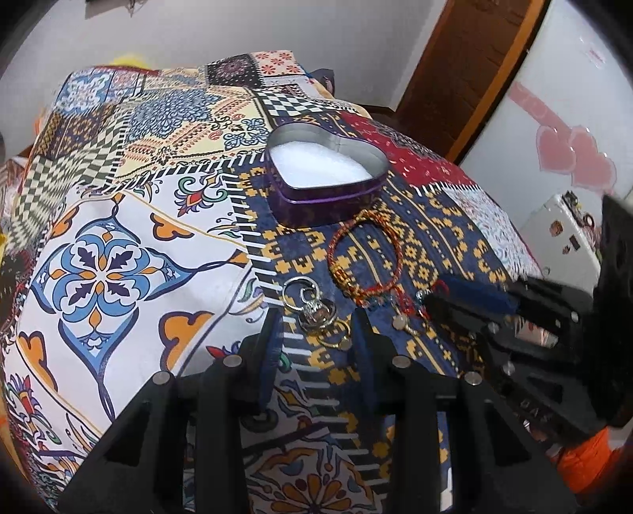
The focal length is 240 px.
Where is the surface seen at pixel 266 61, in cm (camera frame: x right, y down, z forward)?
(-14.5, -55.3, 51.7)

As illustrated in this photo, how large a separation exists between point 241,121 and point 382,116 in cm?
205.0

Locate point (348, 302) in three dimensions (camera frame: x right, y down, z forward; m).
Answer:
(0.019, 0.028, 0.141)

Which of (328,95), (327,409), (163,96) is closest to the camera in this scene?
(327,409)

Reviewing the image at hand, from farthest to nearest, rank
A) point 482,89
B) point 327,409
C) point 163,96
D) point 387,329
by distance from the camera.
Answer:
point 482,89, point 163,96, point 387,329, point 327,409

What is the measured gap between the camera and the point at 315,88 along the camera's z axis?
0.543 m

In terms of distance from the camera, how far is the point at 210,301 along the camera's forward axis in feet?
0.396

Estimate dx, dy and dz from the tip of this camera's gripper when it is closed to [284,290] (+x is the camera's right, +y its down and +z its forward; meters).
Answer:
(-0.019, -0.015, 0.008)

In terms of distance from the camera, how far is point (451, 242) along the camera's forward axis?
0.579 feet

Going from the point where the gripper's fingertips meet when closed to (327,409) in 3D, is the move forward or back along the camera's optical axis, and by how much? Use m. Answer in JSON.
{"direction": "back", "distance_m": 0.032}

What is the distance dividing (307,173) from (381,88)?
2085 millimetres

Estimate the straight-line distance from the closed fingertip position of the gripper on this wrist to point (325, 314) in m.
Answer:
0.005

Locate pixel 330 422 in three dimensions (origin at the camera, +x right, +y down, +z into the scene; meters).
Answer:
(0.006, 0.078, 0.094)

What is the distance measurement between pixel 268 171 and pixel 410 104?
6.923 feet

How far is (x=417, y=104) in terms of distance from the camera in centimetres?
160.5

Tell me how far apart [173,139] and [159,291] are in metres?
0.172

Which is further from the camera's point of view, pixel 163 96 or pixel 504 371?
pixel 163 96

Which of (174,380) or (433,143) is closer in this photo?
(174,380)

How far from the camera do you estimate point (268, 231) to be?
0.161 meters

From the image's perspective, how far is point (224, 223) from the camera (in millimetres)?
160

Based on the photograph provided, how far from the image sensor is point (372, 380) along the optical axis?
7.2 centimetres

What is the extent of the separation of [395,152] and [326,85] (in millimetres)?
1258

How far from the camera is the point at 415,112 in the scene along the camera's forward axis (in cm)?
165.3

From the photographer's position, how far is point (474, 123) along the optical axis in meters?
0.825

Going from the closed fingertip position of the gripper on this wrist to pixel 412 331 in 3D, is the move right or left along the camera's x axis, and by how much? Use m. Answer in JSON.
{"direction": "right", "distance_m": 0.057}

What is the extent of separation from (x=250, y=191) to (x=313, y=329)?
0.382 ft

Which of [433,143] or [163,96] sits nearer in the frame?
[163,96]
